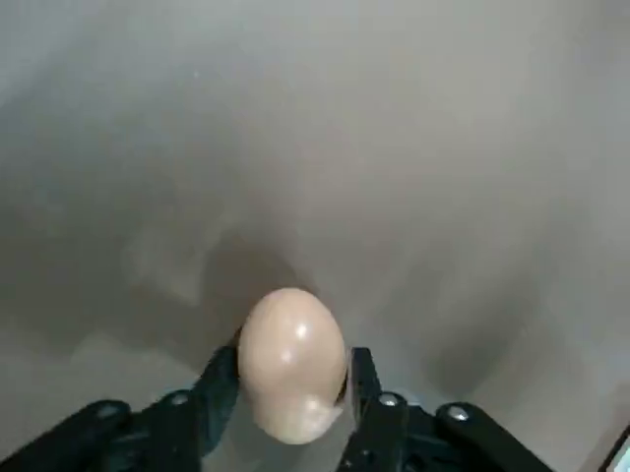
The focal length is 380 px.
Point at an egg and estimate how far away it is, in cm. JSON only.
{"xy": [291, 348], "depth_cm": 13.4}
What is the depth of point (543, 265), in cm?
22.0
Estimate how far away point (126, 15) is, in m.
0.124
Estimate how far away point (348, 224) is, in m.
0.168
